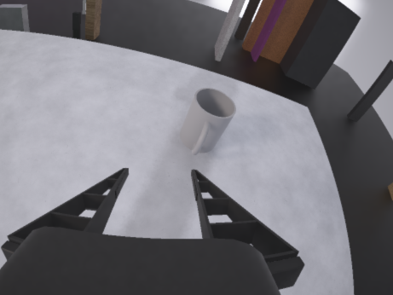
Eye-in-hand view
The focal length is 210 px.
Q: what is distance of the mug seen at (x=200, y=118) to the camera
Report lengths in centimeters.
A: 32.2 centimeters.
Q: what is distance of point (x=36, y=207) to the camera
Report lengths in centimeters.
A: 22.8 centimeters.
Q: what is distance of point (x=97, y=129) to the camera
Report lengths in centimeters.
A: 33.8 centimeters.
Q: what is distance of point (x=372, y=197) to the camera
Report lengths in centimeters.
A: 173.9 centimeters.
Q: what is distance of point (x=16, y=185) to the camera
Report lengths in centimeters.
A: 23.0 centimeters.
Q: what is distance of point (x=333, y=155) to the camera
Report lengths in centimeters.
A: 189.8 centimeters.
